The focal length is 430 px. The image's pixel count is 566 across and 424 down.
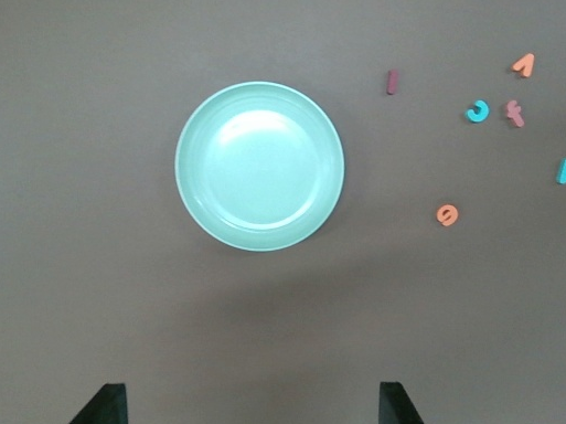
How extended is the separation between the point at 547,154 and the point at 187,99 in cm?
44.7

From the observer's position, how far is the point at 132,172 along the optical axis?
527 millimetres

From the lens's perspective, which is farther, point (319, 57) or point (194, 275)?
point (194, 275)

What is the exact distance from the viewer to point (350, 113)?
519 mm

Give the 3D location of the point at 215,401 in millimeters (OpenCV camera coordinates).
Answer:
(-93, 262, 579)

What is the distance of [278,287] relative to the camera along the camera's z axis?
55.3 cm

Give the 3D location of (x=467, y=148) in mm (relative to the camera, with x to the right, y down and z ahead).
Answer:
(226, -78, 528)

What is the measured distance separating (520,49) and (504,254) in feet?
0.821

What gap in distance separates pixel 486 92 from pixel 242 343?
440mm

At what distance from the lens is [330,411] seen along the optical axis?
1.914 ft

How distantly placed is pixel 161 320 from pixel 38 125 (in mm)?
286

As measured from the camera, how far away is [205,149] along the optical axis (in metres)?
0.514

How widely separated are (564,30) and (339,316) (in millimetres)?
437

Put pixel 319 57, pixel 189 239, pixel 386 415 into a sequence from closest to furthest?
pixel 386 415 → pixel 319 57 → pixel 189 239

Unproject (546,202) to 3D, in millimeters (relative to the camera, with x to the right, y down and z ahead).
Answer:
(334, -12, 540)

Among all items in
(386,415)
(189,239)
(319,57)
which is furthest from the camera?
(189,239)

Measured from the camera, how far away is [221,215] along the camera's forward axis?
0.527 metres

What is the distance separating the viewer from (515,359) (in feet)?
1.884

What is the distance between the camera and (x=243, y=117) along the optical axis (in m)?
0.511

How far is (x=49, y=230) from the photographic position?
537mm

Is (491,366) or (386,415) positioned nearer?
(386,415)

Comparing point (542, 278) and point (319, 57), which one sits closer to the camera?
point (319, 57)

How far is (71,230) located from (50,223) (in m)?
0.027
